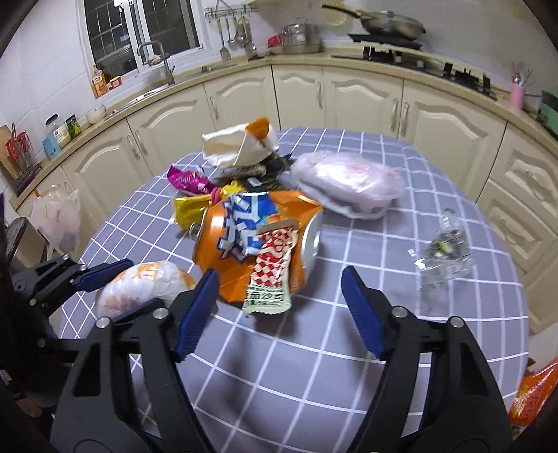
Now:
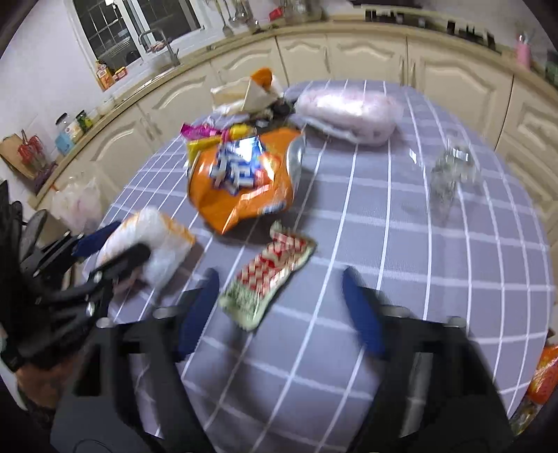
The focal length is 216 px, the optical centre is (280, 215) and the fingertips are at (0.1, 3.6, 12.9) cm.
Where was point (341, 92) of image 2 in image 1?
[339, 153]
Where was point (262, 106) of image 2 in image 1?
[256, 161]
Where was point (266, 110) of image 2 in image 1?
[260, 166]
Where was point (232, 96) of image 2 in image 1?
[225, 146]
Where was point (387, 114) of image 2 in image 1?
[389, 191]
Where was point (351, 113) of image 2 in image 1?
[353, 188]
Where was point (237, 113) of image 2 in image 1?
[228, 167]
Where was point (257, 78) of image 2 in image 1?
[254, 130]
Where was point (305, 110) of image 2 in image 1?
[302, 175]
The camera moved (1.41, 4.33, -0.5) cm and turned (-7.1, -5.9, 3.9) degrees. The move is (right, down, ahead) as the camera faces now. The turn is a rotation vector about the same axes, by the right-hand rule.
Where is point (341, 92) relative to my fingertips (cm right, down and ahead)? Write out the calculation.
In image 1: (339, 153)
Lens distortion: too large to triangulate
Depth by eye ≈ 18.8 cm
Right of the camera ≈ 6.3 cm
Down from the camera ≈ -12.5 cm
Offset = (right, down, depth) − fingertips = (6.3, -12.5, 18.8) − (0.1, 3.6, 12.9) = (6.2, -16.1, 5.9) cm
Between the fingers? no
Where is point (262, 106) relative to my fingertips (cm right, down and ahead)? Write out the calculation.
In image 1: (256, 161)
Lens distortion: too large to triangulate
Depth by eye ≈ 24.6 cm
Right of the camera ≈ -2.2 cm
Down from the camera ≈ -13.8 cm
Offset = (right, down, depth) − fingertips = (-2.2, -13.8, 24.6) − (0.1, 3.6, 12.9) = (-2.3, -17.4, 11.7) cm
Between the fingers? no
